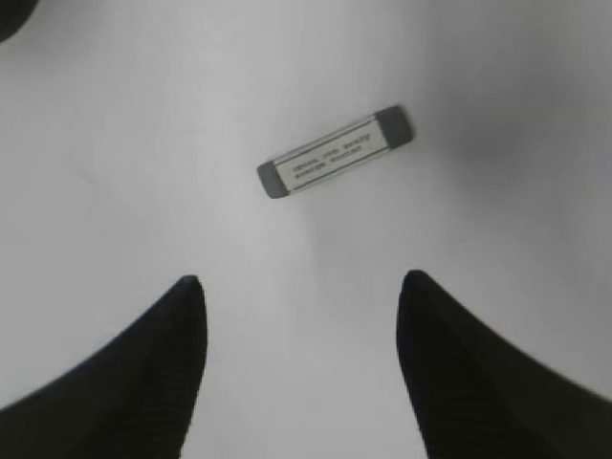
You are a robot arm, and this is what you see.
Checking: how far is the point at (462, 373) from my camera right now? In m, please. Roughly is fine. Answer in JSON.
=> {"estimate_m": 0.08}
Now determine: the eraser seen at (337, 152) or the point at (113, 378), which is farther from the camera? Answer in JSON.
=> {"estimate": "eraser seen at (337, 152)"}
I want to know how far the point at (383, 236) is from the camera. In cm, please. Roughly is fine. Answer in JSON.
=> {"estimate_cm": 20}
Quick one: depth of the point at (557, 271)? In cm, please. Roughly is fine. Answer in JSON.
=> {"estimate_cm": 20}
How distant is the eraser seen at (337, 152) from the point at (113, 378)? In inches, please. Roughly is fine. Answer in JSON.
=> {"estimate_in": 5}
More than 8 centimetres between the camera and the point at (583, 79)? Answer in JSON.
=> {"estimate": true}
